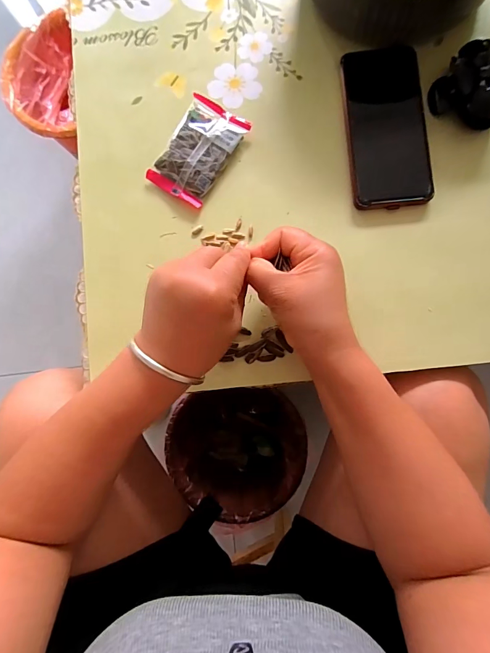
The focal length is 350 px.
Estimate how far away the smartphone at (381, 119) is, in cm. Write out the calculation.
Opposite edges: (376, 48), (396, 208)
Physical span parallel to the image plane: about 16.2 cm
Span in pixels = sqrt((396 - 376)^2 + (208 - 48)^2) = 161 px
Depth = focal length * physical span / span in pixels = 350 * 16.2 / 161 = 35.2 cm
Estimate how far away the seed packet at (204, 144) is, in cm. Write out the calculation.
Opposite edges: (223, 107), (171, 196)
Physical span parallel to the image plane: about 10.6 cm
Span in pixels = sqrt((223 - 171)^2 + (196 - 107)^2) = 103 px
Depth = focal length * physical span / span in pixels = 350 * 10.6 / 103 = 36.0 cm
